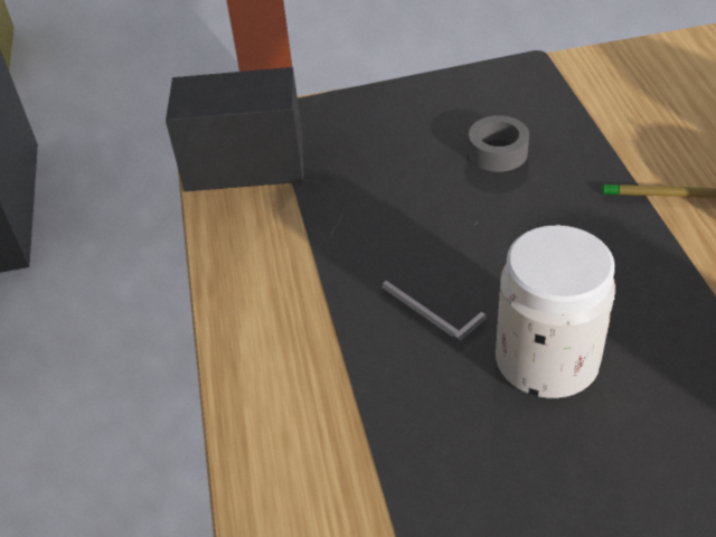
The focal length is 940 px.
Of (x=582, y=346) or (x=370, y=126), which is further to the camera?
(x=370, y=126)

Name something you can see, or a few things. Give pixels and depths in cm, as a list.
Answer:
- pen (686, 191): 70.9 cm
- box (236, 129): 71.1 cm
- jar (554, 310): 53.4 cm

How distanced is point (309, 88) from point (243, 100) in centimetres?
175.7

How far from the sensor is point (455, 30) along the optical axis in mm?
2576

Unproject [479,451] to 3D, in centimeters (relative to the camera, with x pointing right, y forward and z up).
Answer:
(7.4, 57.2, -11.1)

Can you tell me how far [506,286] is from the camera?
1.831ft

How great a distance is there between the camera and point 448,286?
66.6cm

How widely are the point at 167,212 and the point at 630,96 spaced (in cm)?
149.7

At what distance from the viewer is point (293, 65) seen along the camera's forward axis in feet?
8.250

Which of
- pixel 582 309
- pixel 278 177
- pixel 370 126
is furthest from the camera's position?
pixel 370 126

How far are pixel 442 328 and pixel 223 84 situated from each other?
0.262m

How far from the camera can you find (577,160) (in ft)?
2.462

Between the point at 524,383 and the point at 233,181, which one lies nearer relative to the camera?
the point at 524,383

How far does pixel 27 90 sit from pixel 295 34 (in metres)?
0.751

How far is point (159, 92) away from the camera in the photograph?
247.1 cm

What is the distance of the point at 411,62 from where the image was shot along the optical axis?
8.164 ft

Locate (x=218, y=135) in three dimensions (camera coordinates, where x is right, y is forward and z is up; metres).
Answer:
(-0.107, 0.715, 0.101)

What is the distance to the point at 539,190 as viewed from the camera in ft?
2.392
